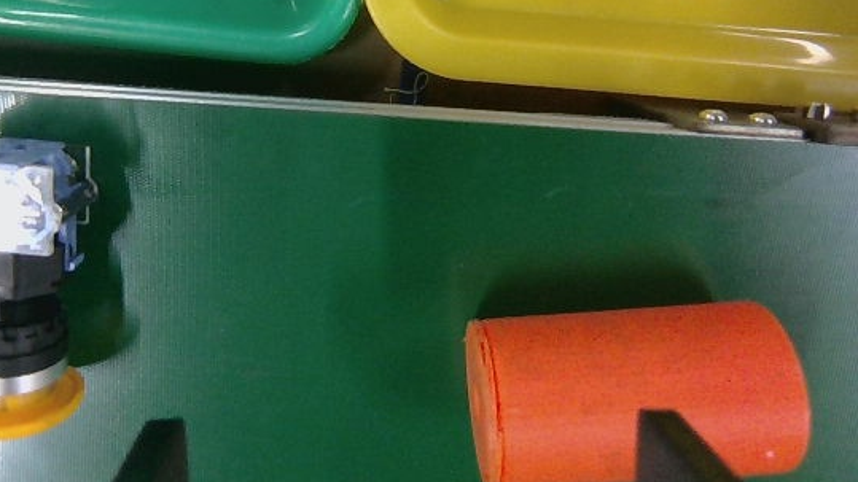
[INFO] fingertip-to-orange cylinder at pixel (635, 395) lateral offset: 6 cm to the right
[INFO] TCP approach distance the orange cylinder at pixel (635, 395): 3 cm
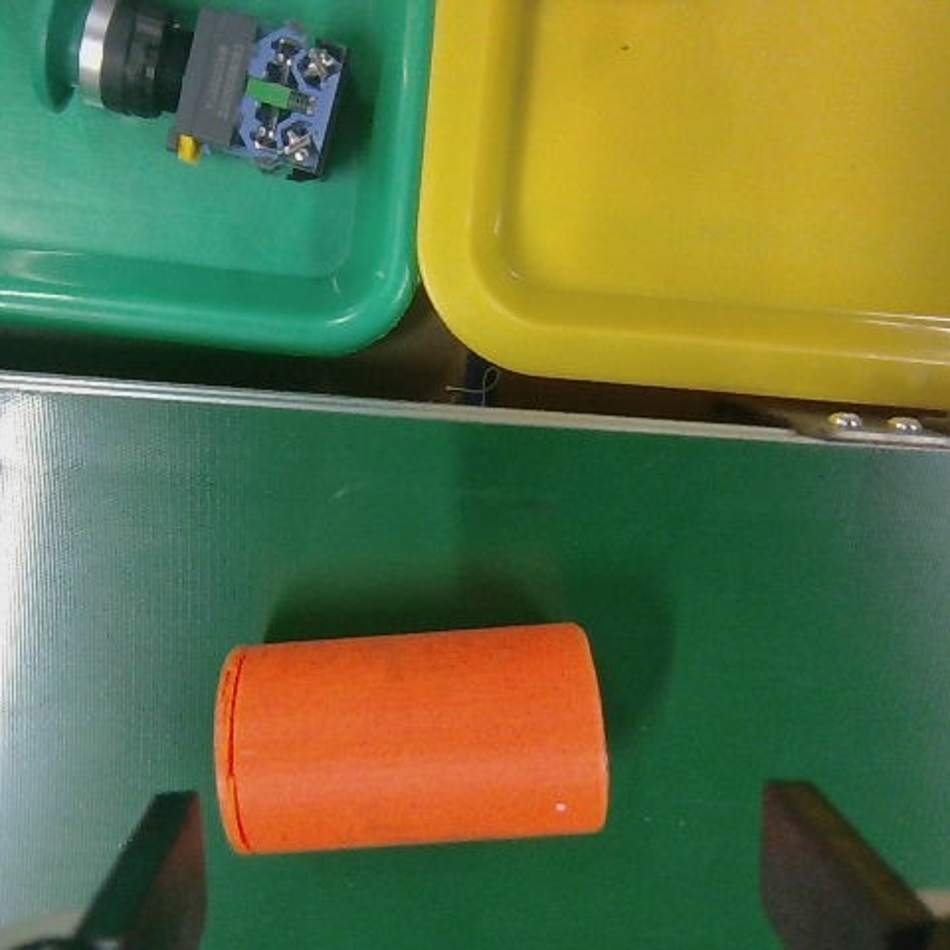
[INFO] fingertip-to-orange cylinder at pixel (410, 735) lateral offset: 1 cm to the left
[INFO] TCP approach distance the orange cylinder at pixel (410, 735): 3 cm
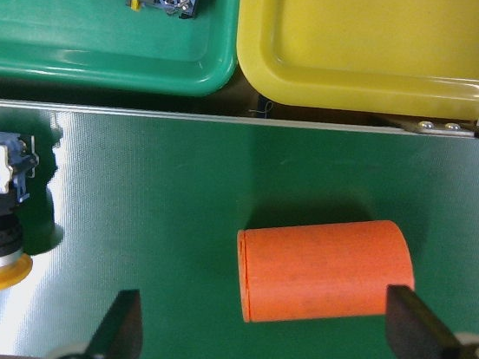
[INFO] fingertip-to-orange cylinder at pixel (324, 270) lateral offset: 3 cm to the right
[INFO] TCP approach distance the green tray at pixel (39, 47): 12 cm
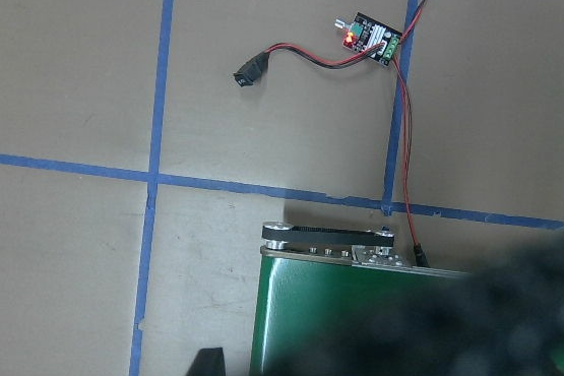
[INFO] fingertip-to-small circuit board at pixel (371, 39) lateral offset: 3 cm to the right
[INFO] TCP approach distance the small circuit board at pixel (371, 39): 32 cm
